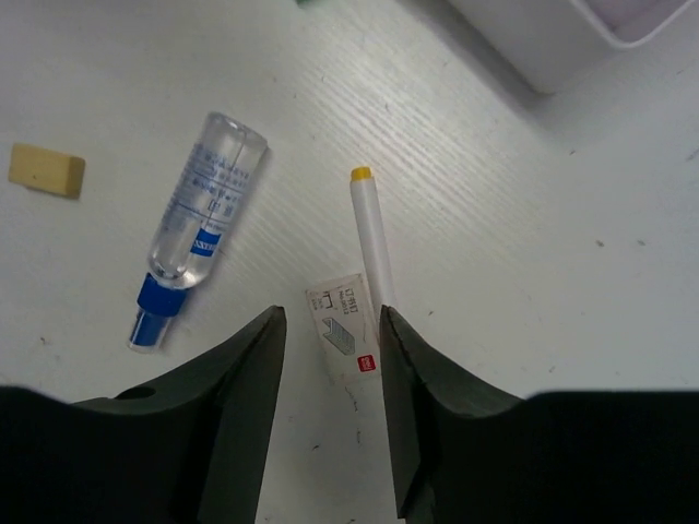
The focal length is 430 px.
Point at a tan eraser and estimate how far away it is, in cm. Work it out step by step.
Location: (47, 170)
Edge pixels: (41, 191), (51, 149)
Apparent span = √((51 − 41)² + (191 − 149)²) = 43 px
Physical span ≈ 2.3 cm
Depth = focal length × physical span ÷ apparent span = 430 × 2.3 ÷ 43 = 23.0 cm
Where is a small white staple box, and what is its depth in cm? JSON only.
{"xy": [344, 329], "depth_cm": 22.7}
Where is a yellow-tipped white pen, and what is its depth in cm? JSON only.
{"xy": [374, 246], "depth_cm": 23.4}
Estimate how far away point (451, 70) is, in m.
0.224
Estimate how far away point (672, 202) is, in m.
0.226
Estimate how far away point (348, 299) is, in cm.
22.5
